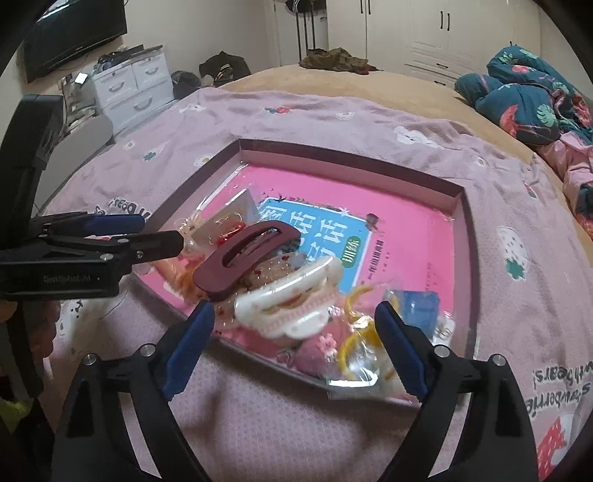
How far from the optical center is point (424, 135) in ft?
1.13

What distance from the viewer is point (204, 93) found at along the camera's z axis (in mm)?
599

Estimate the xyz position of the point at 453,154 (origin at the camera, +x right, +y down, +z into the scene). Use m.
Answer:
(0.283, -0.159, 0.310)

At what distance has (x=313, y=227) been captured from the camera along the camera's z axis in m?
0.22

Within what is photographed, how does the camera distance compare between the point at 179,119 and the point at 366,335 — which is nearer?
the point at 366,335

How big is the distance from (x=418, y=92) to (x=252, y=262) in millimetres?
1017

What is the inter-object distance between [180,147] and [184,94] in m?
1.37

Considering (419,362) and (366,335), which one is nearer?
(419,362)

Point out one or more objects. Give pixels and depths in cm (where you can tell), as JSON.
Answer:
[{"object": "maroon clip", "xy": [248, 256], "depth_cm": 16.8}, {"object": "blue packet", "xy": [419, 304], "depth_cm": 13.2}, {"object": "plastic bag", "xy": [356, 334], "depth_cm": 12.4}, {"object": "shallow dark-walled box", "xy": [352, 160], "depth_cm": 25.1}, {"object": "peach spiral hair tie", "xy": [174, 271]}]

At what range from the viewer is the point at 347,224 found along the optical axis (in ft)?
0.73

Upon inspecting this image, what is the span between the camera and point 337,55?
93.7 cm

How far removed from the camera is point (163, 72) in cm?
99.0

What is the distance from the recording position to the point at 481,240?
19.0cm

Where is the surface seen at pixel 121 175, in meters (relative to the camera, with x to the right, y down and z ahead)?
(-0.332, -0.131, 0.329)

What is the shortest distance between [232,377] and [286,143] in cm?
26.4

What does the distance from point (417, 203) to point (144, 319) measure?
1.041 feet

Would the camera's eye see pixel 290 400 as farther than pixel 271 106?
No

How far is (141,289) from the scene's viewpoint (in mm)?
192
